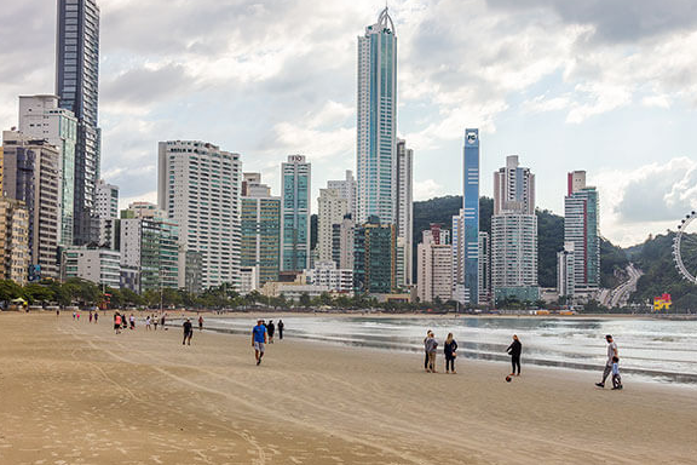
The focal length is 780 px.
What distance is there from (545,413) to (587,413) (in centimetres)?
114

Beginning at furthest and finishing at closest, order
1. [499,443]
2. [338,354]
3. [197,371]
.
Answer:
1. [338,354]
2. [197,371]
3. [499,443]

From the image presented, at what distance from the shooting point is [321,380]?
24.6m

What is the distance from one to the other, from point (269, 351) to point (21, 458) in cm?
3204

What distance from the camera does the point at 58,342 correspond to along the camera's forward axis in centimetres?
4369

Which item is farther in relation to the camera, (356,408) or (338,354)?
(338,354)

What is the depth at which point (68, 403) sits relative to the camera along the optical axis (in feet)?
52.6

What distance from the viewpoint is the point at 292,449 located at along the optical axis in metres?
11.9

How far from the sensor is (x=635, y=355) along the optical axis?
157ft

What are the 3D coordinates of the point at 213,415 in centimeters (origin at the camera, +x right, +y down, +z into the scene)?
(-268, 364, 1548)

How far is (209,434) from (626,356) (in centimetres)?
3817

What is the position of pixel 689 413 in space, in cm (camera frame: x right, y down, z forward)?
(841, 447, 1956)

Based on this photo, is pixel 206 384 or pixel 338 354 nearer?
pixel 206 384

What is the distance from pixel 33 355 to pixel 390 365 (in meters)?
14.8

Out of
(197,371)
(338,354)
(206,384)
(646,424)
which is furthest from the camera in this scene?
(338,354)

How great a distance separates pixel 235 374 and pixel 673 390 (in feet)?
46.6

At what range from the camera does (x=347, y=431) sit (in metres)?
14.2

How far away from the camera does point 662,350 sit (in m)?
54.2

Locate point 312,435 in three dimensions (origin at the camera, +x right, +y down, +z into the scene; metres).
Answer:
(-0.62, 3.49, 13.50)

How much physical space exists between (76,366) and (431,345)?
12.6m

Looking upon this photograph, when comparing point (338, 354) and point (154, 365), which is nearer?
point (154, 365)

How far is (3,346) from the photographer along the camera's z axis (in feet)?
123

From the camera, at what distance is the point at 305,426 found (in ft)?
47.6
